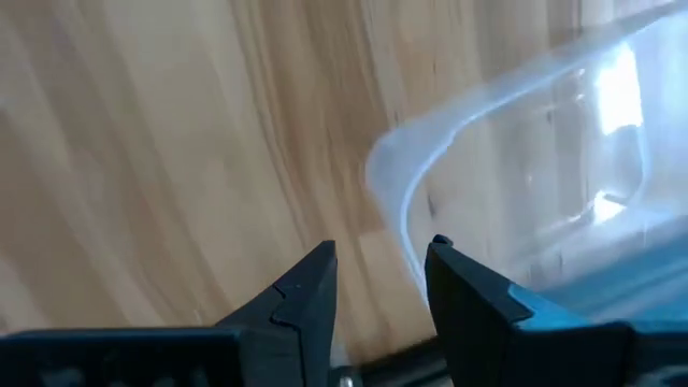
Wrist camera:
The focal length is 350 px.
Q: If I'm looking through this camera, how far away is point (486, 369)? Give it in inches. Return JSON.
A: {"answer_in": 2.7}
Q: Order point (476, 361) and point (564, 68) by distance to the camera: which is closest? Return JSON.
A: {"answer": "point (476, 361)"}
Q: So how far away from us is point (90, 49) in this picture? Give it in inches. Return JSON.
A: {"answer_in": 6.0}
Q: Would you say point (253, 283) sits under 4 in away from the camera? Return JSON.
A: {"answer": false}
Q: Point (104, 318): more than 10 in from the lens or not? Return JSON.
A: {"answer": false}
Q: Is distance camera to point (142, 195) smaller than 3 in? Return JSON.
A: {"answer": false}
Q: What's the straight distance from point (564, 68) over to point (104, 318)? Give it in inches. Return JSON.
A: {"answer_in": 11.7}
